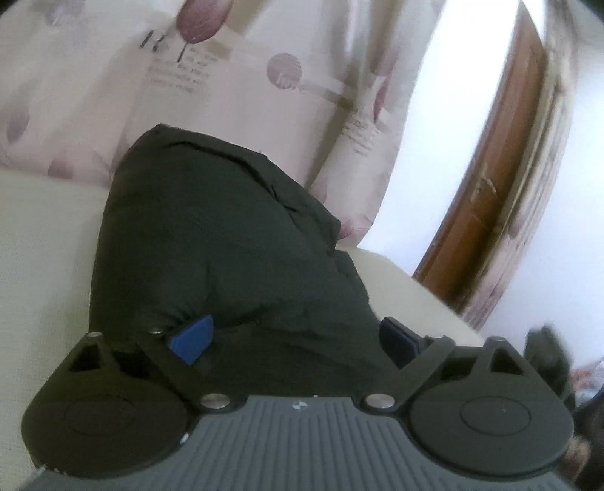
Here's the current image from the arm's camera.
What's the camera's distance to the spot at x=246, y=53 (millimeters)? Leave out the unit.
413
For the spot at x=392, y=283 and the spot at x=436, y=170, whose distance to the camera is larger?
spot at x=436, y=170
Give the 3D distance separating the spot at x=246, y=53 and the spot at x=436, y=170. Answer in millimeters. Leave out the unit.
725
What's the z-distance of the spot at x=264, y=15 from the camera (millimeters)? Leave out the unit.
372
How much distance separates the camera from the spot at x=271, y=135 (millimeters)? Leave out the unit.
546
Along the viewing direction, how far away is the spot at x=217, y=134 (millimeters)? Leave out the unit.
486
